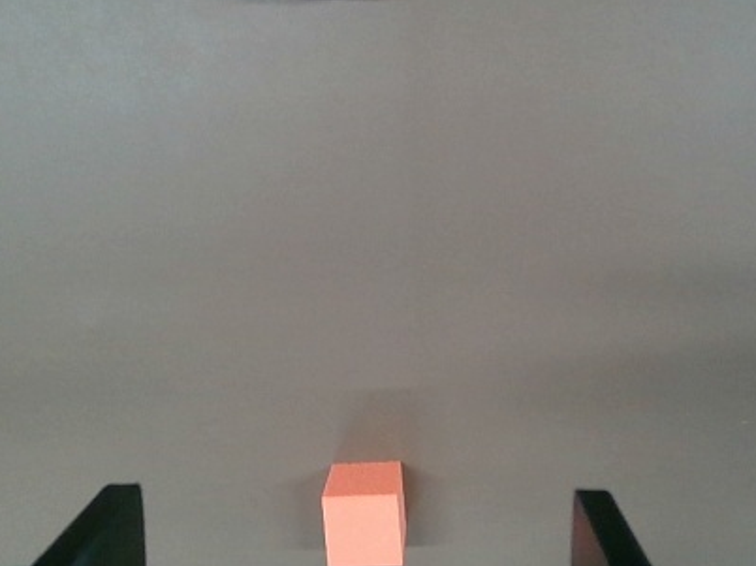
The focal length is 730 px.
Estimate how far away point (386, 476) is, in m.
0.610
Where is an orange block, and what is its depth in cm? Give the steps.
Pixel: (363, 493)
Edges: (324, 516), (403, 513)
Apparent size = sqrt((403 - 324)^2 + (516 - 513)^2) = 79 px
Real size: about 6.3 cm
Distance from the camera = focal length * real size / apparent size = 730 * 6.3 / 79 = 58.2 cm
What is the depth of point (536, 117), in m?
0.573
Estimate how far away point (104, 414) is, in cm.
62.3
